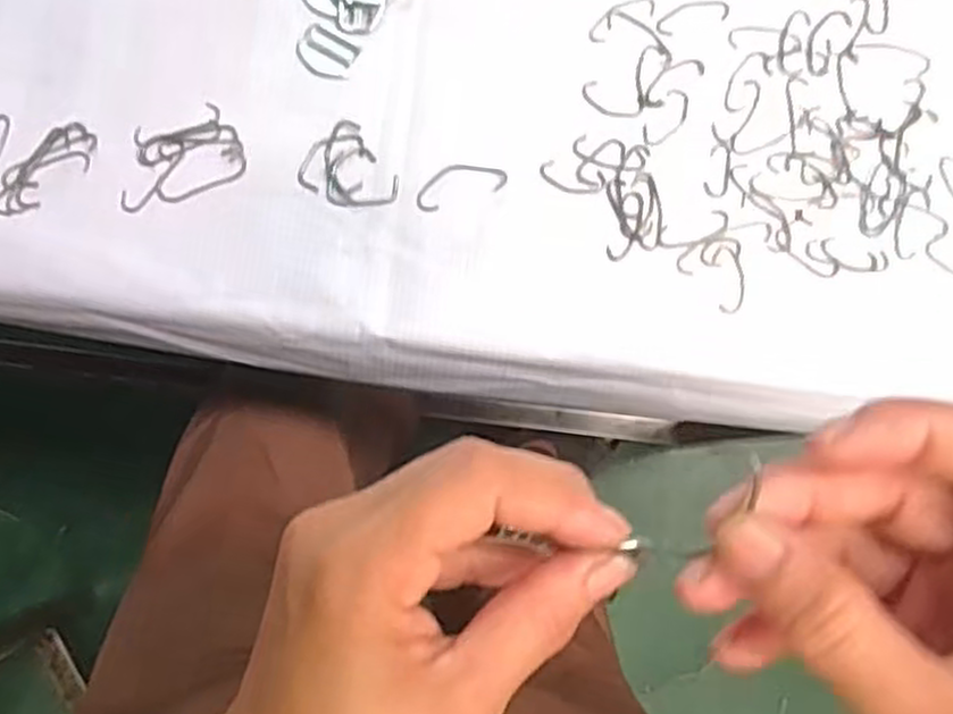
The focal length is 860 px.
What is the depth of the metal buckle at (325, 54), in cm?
43.7
